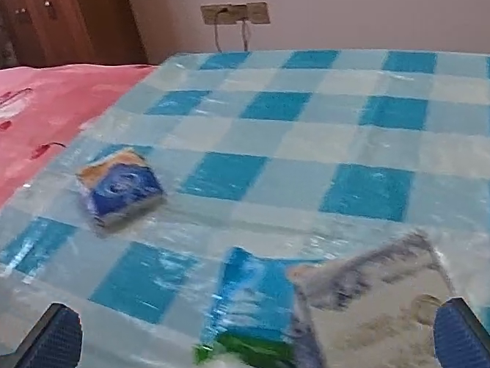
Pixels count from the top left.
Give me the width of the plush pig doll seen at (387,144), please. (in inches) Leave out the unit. can't see any plush pig doll
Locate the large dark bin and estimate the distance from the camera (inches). no large dark bin in this image
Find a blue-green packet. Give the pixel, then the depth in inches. (251,306), 8.1in
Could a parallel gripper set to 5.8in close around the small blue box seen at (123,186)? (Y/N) Y
